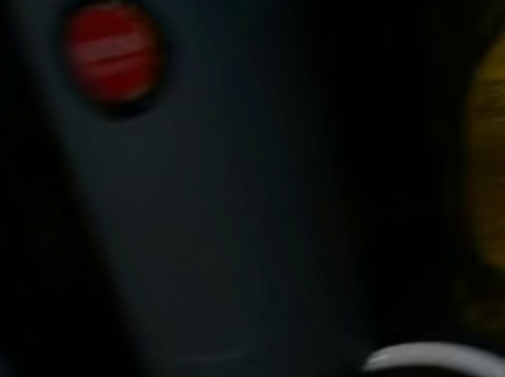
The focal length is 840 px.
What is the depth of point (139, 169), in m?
0.306
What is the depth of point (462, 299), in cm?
40.4
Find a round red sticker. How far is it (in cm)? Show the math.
Location: (110, 38)
Edges: (98, 0), (130, 109)
Span in the image = √((130 - 98)² + (109 - 0)²) = 114 px
Physical span ≈ 3.7 cm
Distance from the camera = focal length × physical span / span in the image = 840 × 3.7 / 114 = 27.3 cm
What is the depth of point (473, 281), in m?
0.400
